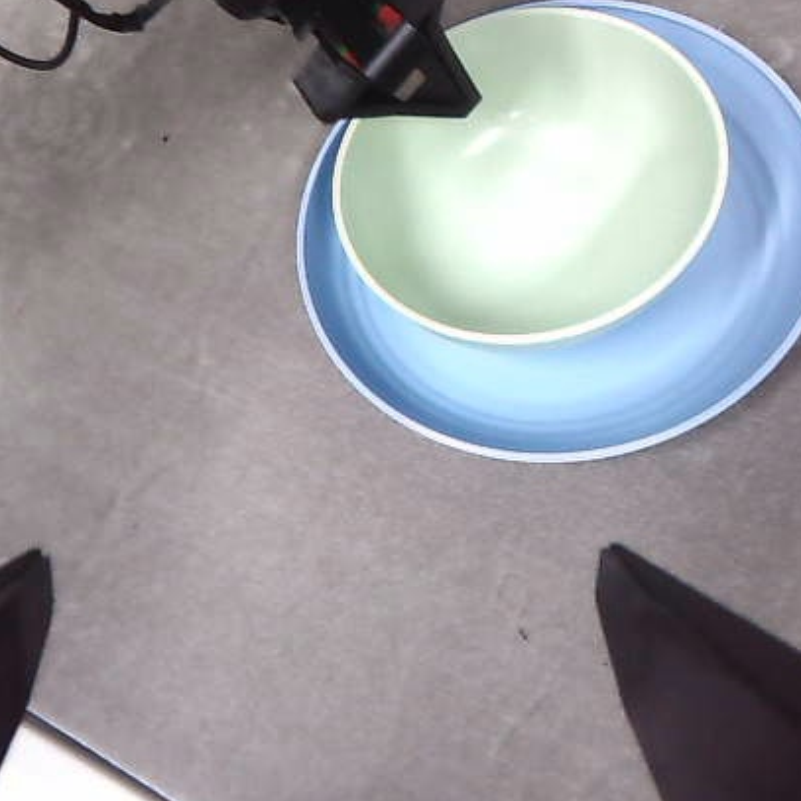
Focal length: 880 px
Estimate the straight-line distance from the gripper tips to the pale mint-green round bowl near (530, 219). No need to be exact. Tell me briefly. -> About 0.27 m from the pale mint-green round bowl.
how far the blue plate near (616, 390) from gripper fingers
No need to be exact. Tell me briefly. -> Something like 0.24 m.
